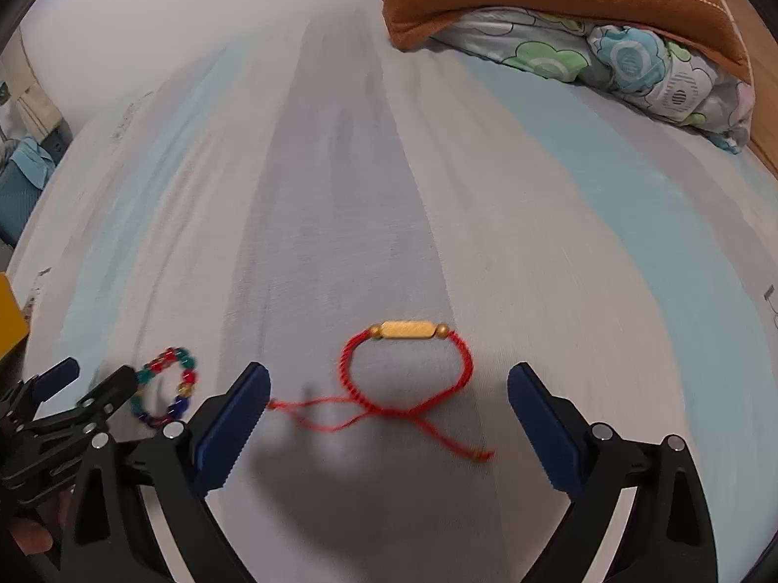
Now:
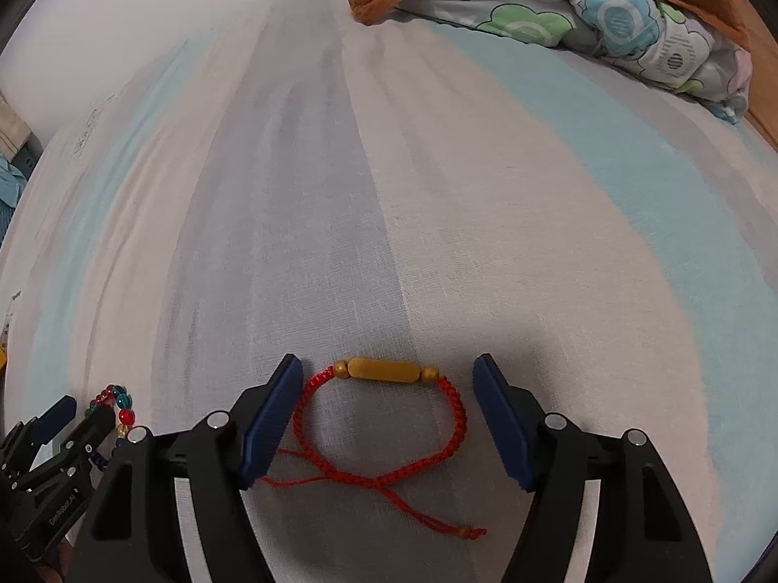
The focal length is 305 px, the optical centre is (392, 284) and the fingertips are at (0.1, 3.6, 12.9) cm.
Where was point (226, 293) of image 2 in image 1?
[298, 274]
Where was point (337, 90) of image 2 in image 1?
[382, 114]
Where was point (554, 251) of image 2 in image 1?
[559, 259]
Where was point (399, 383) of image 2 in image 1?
[421, 338]
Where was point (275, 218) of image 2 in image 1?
[337, 219]
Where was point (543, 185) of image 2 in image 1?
[551, 208]
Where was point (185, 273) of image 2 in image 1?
[255, 257]
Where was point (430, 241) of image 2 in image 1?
[466, 244]
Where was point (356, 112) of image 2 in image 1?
[401, 137]
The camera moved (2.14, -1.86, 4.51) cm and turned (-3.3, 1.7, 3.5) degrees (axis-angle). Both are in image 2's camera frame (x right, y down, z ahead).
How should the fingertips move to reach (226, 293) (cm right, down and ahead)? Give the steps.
In image 1: (298, 274)
Lens distortion: too large to triangulate
Estimated depth ≈ 14.7 cm
Right of the camera ≈ -9.0 cm
Down from the camera ≈ 0.5 cm
Offset = (right, down, depth) - fingertips = (-9.0, 0.5, 14.7) - (0.1, 3.6, 12.9) = (-9.1, -3.1, 1.8) cm
Would closing now pinch that exact spot? no
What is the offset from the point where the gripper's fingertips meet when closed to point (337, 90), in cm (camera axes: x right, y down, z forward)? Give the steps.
In image 1: (382, 114)
Lens distortion: too large to triangulate
Estimated depth ≈ 24.7 cm
Right of the camera ≈ -5.3 cm
Down from the camera ≈ -18.7 cm
Offset = (right, down, depth) - fingertips = (-5.3, -18.7, 24.7) - (0.1, 3.6, 12.9) = (-5.4, -22.3, 11.8) cm
Would closing now pinch that exact spot? no
